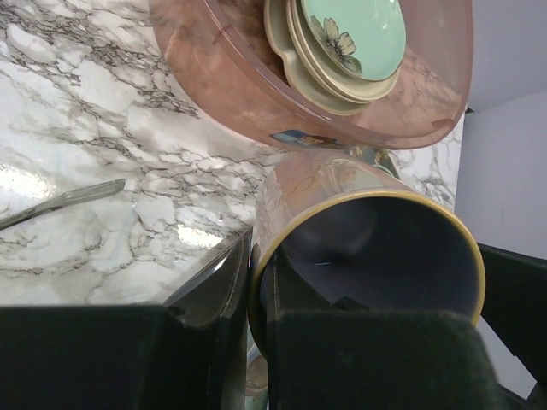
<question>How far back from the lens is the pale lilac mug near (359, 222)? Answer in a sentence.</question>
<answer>The pale lilac mug near (359, 222) is at a depth of 199 mm.</answer>
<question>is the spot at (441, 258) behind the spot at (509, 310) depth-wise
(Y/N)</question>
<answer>N</answer>
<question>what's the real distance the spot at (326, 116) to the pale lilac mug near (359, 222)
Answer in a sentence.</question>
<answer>distance from the spot at (326, 116) to the pale lilac mug near (359, 222) is roughly 124 mm</answer>
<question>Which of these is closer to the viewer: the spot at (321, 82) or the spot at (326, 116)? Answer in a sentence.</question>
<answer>Between the spot at (326, 116) and the spot at (321, 82), the nearer to the camera turns out to be the spot at (326, 116).</answer>
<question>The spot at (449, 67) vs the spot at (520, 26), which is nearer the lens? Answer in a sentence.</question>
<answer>Of the spot at (449, 67) and the spot at (520, 26), the camera is closer to the spot at (449, 67).</answer>
